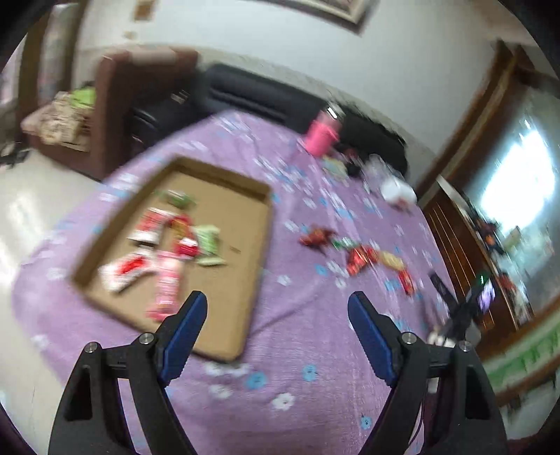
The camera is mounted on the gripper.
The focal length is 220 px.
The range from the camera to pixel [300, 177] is 537 mm.
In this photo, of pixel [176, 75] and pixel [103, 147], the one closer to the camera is pixel [103, 147].
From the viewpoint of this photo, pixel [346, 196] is 575 mm away.
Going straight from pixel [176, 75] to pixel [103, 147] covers 770 mm.
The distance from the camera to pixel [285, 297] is 295 mm.
